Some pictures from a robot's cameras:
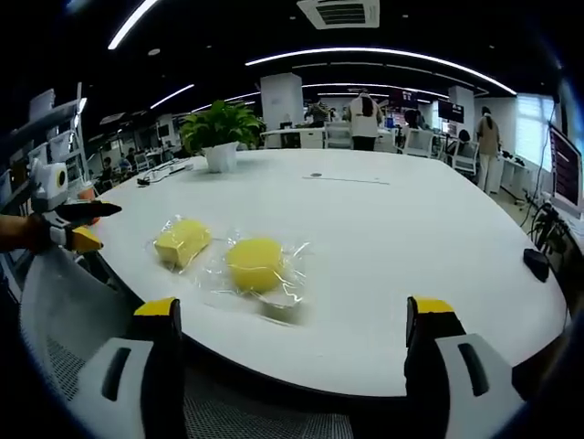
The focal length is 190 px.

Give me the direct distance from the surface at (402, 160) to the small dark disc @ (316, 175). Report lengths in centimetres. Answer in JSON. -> {"result_cm": 51.5}
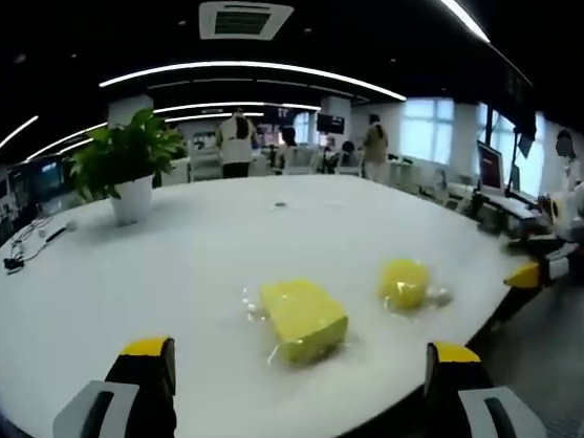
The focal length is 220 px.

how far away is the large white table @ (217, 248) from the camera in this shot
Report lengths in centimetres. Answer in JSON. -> {"result_cm": 40.7}
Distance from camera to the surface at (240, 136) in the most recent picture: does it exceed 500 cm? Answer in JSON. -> {"result": false}
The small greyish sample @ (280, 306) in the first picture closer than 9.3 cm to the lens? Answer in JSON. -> {"result": false}
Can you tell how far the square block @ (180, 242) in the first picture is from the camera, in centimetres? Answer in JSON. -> {"result_cm": 27.1}
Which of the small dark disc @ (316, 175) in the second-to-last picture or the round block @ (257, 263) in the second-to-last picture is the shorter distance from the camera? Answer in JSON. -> {"result": "round block"}
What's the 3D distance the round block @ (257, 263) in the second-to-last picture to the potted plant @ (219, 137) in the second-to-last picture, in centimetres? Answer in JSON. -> {"result_cm": 68.2}
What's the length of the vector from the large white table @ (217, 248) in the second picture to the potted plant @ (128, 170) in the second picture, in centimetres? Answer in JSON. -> {"result_cm": 36.4}
